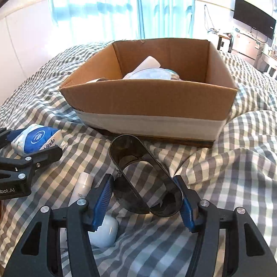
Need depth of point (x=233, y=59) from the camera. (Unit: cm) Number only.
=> 34.2
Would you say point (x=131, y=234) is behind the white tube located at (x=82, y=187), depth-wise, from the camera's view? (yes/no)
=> no
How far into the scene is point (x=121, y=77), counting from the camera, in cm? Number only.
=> 30.6
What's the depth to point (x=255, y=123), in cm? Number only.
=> 16.1
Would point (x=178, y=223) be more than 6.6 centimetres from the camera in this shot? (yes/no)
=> yes
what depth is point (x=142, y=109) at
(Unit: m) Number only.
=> 0.140
